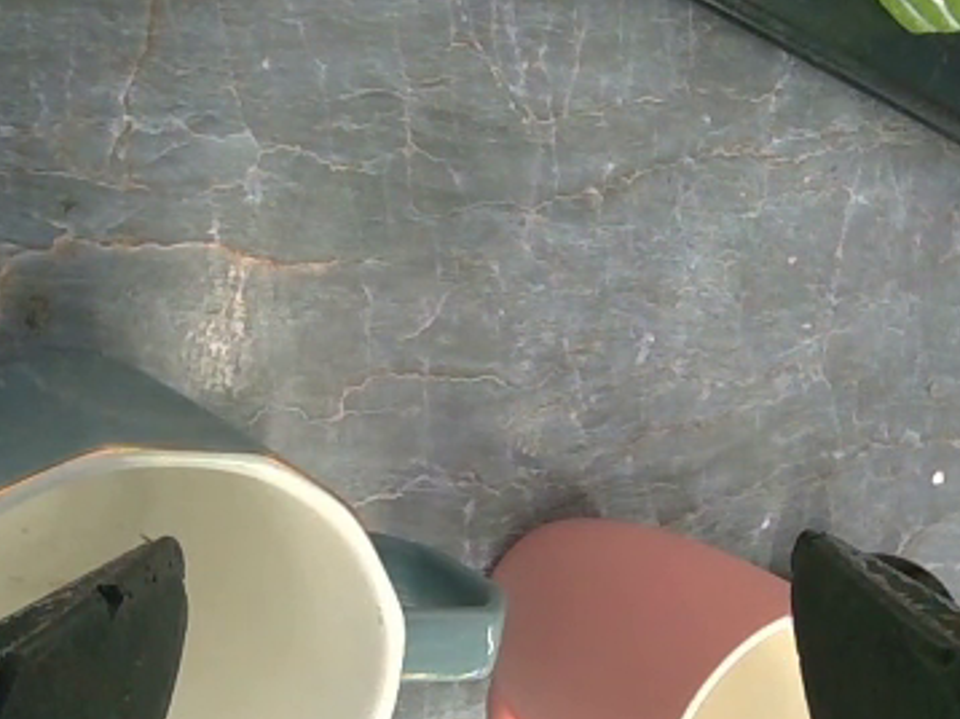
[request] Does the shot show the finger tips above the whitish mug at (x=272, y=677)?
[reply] Yes
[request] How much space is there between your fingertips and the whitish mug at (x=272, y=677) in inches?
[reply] About 2.5 inches
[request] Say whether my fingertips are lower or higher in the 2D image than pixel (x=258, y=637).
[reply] Higher
